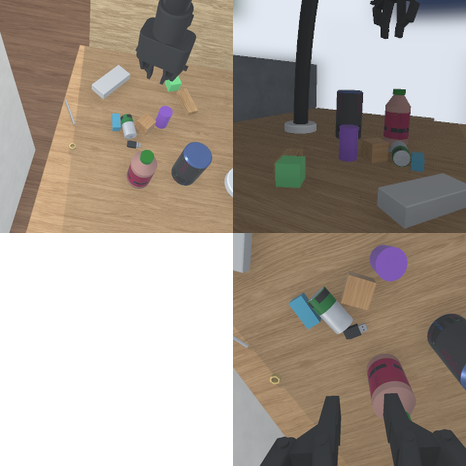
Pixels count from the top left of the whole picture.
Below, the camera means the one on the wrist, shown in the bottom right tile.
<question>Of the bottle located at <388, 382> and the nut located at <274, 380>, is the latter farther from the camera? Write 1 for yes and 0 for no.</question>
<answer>1</answer>
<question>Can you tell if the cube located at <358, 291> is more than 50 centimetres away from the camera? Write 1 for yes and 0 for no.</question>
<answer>0</answer>
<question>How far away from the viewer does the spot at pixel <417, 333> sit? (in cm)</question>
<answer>About 34.5 centimetres.</answer>
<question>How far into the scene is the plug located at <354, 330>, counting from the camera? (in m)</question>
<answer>Estimated at 0.331 metres.</answer>
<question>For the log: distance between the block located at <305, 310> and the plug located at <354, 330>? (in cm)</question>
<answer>Around 7.9 centimetres, point to point.</answer>
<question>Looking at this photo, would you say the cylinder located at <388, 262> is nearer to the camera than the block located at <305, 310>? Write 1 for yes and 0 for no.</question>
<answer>1</answer>
